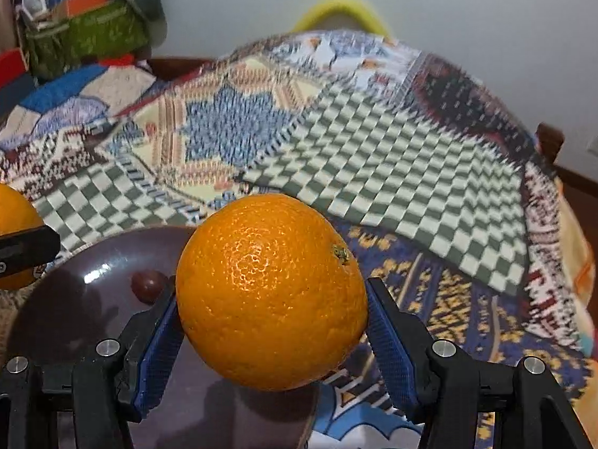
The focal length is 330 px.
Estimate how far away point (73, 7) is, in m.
1.05
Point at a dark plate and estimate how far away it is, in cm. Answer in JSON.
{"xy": [216, 442], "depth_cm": 13.1}
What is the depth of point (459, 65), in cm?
105.1
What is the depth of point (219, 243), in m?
0.09
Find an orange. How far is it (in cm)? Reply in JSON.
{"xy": [272, 303], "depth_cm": 8.0}
